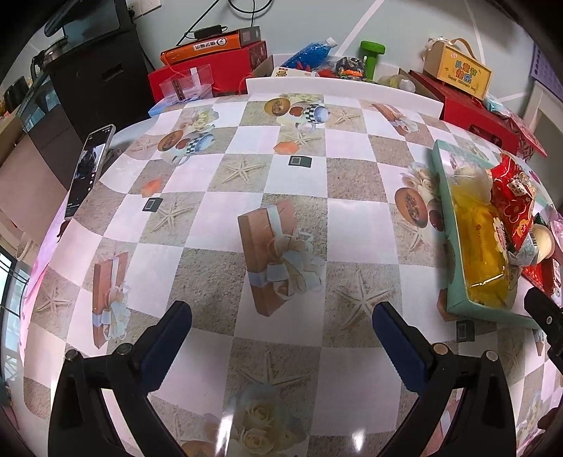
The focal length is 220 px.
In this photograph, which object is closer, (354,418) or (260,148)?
(354,418)

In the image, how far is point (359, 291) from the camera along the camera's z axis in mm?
152

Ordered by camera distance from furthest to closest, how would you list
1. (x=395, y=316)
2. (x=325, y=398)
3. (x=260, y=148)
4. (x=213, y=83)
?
1. (x=213, y=83)
2. (x=260, y=148)
3. (x=325, y=398)
4. (x=395, y=316)

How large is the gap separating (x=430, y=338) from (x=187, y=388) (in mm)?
187

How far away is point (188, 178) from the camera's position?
8.97 inches

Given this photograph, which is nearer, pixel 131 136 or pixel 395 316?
pixel 395 316

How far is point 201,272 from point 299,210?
10.1 cm

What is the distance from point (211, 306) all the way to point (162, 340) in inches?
3.16

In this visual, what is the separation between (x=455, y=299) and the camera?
0.410ft

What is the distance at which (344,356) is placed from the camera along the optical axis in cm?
13.0

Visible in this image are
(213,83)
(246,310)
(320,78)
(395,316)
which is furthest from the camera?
(213,83)

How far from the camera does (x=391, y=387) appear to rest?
0.113 meters

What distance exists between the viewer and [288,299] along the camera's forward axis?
0.154 m

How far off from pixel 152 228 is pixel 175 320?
14.4cm

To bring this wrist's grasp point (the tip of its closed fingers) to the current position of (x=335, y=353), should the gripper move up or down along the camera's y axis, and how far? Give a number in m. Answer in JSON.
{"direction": "down", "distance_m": 0.042}

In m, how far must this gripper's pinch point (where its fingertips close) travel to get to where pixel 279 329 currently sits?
0.029

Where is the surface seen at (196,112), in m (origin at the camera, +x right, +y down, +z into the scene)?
(-0.144, -0.222, 0.301)

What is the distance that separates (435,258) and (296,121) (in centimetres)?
24.9

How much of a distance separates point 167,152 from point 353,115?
0.922ft

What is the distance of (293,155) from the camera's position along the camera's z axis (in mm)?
237

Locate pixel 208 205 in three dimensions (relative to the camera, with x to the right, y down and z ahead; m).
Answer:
(-0.071, -0.037, 0.204)

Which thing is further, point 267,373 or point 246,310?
point 246,310

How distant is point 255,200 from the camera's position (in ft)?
0.668

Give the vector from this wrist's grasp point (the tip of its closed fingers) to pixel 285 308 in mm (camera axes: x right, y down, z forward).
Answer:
(4, 13, 20)

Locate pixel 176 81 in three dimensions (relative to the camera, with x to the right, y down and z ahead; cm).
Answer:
(-22.8, -35.2, 33.5)

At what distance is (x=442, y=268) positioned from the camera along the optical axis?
0.154 metres

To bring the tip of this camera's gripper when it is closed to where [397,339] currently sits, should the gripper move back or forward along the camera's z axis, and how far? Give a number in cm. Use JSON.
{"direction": "back", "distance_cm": 5.5}
